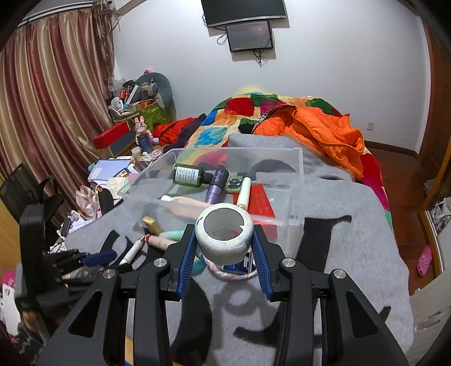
Query: Reading the photo as a north-up map, which of the white tape roll at pixel column 224, row 228 or the orange jacket at pixel column 331, row 135 would you reach first when walking in from its northern edge?
Result: the orange jacket
Query: If the lens is focused on the orange jacket at pixel column 331, row 135, should I tell the photographer to turn the focus farther or nearer to sharpen the white tape roll at pixel column 224, row 228?
Result: nearer
Query: Suppose a gust pushed the orange jacket at pixel column 331, row 135 rightward in the camera's view. Would that bring it nearer to the purple tube at pixel column 218, row 183 side to side?
Result: no
Query: Shifting my gaze from the white tape roll at pixel column 224, row 228 to the orange jacket at pixel column 331, row 135 in this shot, do my eyes move left or right?
Result: right
Query: Trimming one side off the image so that the red box at pixel column 121, row 129 stays in, which side goes, the left or right?
Result: right
